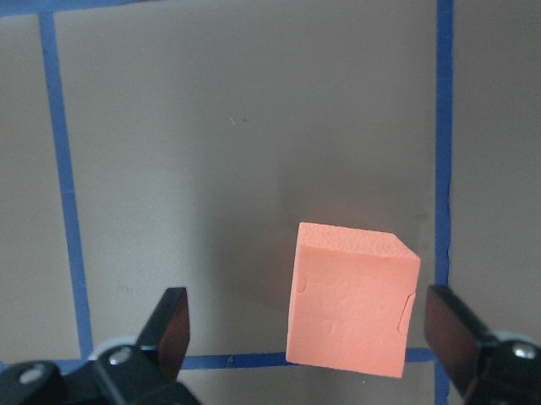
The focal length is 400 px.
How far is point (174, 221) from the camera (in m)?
0.260
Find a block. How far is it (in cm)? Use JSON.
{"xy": [353, 284], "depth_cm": 19.6}
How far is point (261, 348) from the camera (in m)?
0.269
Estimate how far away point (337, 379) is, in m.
0.269
